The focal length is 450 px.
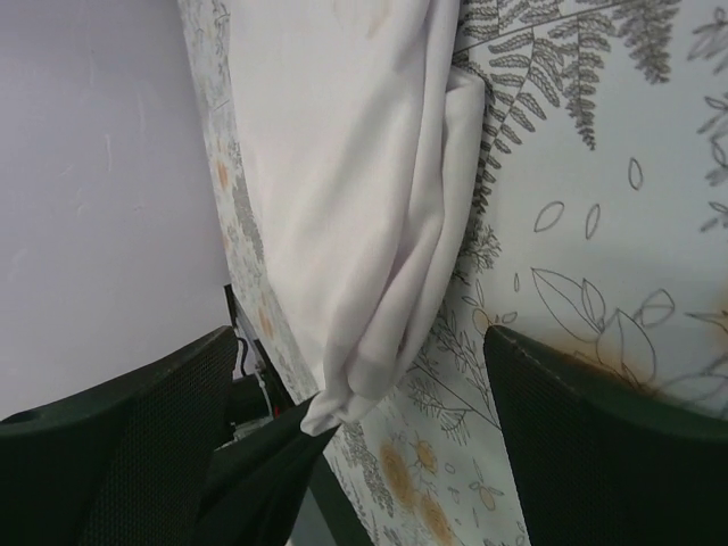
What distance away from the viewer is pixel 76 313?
2.440ft

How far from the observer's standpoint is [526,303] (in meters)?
0.133

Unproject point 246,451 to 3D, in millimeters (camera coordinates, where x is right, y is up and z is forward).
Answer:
(-46, -68, 174)

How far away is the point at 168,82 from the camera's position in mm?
696

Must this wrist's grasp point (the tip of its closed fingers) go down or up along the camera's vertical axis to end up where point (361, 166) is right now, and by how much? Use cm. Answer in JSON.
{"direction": "up", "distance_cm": 5.7}

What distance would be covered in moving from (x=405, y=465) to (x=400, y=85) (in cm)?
20.0

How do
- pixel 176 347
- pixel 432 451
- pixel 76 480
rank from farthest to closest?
pixel 176 347 > pixel 432 451 > pixel 76 480

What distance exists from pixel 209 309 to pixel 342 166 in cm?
75.1

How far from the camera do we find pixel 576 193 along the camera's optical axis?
10.9 cm

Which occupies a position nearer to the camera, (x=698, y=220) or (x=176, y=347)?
(x=698, y=220)

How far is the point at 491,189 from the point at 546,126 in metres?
0.027

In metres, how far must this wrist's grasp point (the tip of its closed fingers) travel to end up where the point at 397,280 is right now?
0.022

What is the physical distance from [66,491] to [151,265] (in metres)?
0.781

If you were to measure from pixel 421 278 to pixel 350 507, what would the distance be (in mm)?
313

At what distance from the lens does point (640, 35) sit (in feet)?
0.285

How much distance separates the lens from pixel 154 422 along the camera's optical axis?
0.297ft

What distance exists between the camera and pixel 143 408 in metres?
0.086

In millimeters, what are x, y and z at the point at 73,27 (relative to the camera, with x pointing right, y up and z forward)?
(-415, 357, 630)

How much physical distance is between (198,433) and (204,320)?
2.558ft

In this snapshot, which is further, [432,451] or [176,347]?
[176,347]

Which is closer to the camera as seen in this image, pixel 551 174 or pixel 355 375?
pixel 551 174

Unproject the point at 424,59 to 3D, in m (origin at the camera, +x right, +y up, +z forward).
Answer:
(0.017, 0.062, 0.127)

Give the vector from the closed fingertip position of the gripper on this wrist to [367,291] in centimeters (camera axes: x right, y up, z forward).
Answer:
(0.3, 1.4, 0.6)

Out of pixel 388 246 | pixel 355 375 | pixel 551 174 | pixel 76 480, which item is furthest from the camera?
pixel 355 375

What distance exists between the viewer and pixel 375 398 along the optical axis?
0.175 m

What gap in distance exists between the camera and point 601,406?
81 mm

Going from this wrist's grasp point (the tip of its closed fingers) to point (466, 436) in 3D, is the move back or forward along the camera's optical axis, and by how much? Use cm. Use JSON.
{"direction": "forward", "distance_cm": 3.2}
